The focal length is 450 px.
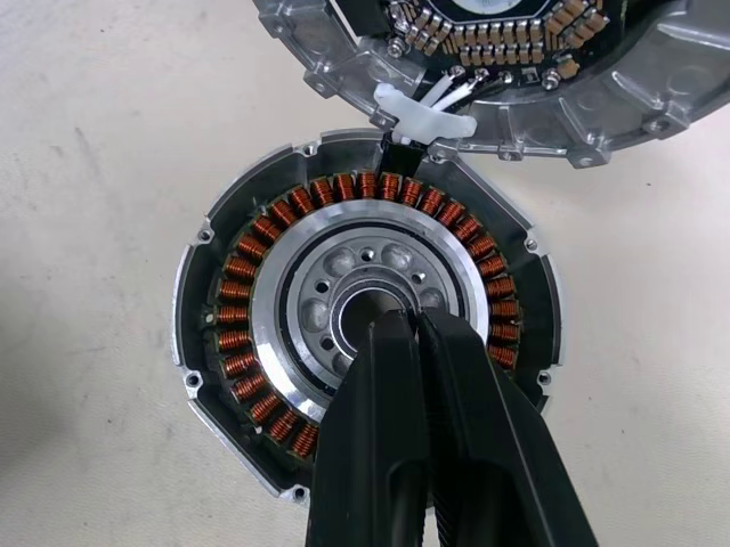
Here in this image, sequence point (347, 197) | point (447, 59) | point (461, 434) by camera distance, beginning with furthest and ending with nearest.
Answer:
point (347, 197)
point (447, 59)
point (461, 434)

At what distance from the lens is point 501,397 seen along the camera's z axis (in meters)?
0.065

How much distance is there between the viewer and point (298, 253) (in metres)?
0.115

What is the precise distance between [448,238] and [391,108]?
3.7cm

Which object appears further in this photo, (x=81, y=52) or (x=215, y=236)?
(x=81, y=52)

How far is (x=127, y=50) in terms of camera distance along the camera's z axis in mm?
149

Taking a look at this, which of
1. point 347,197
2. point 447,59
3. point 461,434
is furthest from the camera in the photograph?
point 347,197

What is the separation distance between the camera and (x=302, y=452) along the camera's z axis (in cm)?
10.4

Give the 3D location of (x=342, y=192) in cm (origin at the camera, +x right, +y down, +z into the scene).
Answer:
(-0.5, -2.2, 12.2)

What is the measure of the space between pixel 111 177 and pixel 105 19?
2.31 inches

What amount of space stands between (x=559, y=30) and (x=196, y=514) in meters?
0.139

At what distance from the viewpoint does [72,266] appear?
0.130 m

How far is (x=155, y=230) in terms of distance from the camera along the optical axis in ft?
0.445

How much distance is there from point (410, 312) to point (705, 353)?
107mm

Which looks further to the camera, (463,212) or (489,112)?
(463,212)

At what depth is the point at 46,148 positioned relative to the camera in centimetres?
13.8

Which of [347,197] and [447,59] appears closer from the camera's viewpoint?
[447,59]

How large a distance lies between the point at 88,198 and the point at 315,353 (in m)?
0.087

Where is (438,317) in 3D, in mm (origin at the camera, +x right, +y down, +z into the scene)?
(15, 8, 89)

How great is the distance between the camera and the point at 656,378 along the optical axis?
0.143m

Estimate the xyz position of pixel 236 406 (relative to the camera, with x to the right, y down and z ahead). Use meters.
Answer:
(-0.029, 0.031, 0.106)

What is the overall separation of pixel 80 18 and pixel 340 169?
10.8 cm

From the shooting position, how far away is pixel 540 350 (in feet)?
0.374
